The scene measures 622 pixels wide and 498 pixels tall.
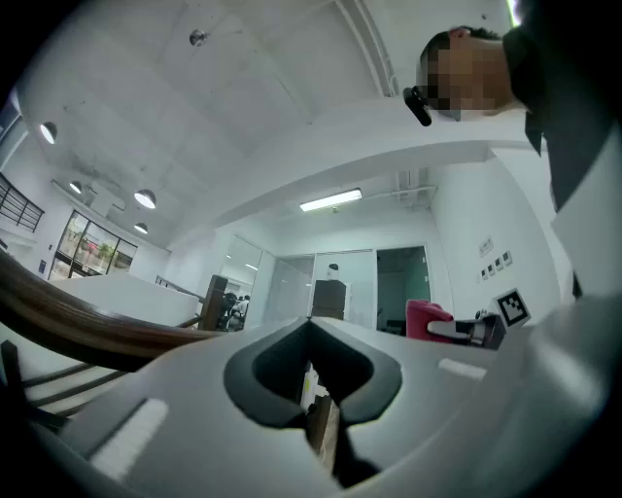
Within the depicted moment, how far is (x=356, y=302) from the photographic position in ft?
7.46

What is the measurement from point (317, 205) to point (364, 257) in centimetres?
123.5

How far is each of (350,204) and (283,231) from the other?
1.82m

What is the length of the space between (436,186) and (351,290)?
2.12m

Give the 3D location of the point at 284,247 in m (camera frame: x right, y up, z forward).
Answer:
(-0.604, 0.003, 3.554)

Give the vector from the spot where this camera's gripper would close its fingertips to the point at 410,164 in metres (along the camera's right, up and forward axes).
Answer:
(0.699, 0.630, 0.714)

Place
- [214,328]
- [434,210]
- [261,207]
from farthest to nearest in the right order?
[434,210], [261,207], [214,328]

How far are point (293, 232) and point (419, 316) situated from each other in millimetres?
3473

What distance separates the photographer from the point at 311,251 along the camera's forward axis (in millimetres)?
3104

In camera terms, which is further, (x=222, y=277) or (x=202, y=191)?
(x=202, y=191)

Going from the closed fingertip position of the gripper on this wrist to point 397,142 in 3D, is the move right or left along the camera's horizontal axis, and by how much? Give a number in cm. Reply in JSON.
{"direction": "right", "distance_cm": 60.0}

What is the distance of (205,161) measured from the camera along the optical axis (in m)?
2.46

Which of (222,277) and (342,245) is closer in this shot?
(222,277)

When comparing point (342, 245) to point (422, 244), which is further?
point (342, 245)

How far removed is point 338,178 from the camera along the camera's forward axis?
3.556 ft

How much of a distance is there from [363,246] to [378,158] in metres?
1.89

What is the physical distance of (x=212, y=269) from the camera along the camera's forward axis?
2206 millimetres

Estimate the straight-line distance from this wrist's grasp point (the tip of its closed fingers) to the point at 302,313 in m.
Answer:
2.83

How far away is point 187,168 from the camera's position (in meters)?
2.57

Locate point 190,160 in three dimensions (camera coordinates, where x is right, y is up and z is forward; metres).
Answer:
(-2.586, 1.889, 2.400)

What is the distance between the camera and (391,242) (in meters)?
2.34

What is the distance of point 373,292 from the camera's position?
2.20m

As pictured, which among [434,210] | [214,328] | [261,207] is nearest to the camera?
[214,328]

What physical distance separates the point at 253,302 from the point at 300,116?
3434 millimetres

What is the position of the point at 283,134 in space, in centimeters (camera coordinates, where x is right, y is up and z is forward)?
(-41.2, 181.9, 200.8)

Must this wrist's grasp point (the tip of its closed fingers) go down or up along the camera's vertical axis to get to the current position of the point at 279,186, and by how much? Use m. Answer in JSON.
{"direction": "up", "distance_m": 0.613}

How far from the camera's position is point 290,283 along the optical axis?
3.14 meters
